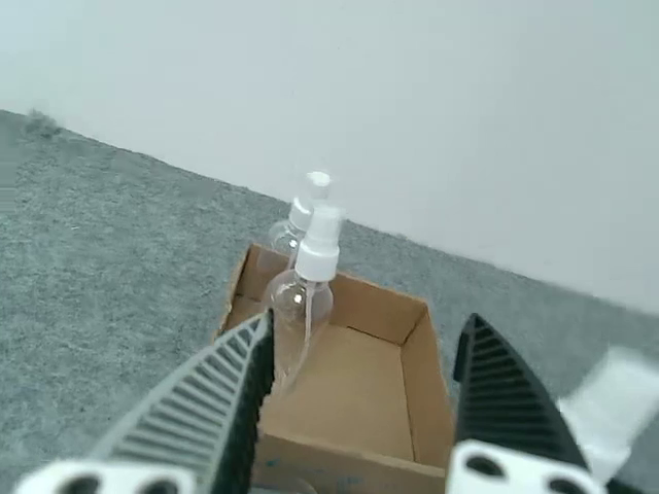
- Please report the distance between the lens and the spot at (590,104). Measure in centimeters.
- about 52.6 centimeters
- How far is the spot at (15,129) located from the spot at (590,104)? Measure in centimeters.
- about 65.7 centimeters
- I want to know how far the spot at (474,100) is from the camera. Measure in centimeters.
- about 53.7 centimeters
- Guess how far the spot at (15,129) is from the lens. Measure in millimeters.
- about 539 millimeters
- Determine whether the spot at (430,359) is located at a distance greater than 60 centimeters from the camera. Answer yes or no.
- no
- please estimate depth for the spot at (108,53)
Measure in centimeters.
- about 53.9 centimeters
